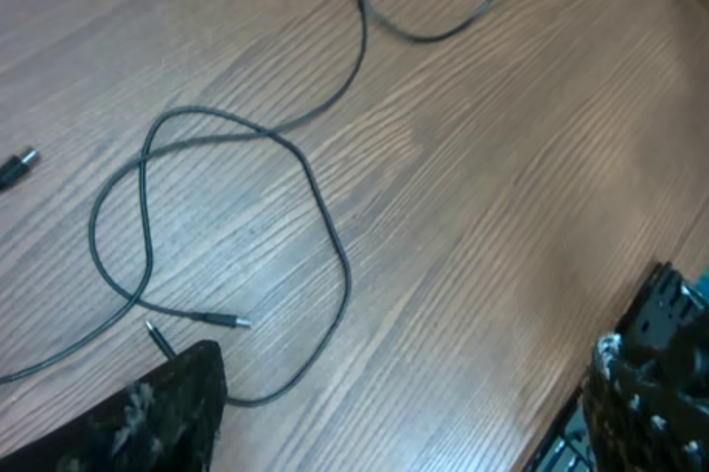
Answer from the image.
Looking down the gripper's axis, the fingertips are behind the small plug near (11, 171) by 11 inches.
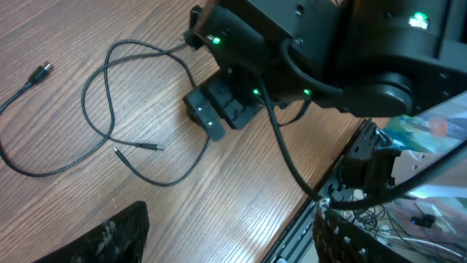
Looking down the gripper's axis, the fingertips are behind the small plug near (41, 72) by 12 inches.
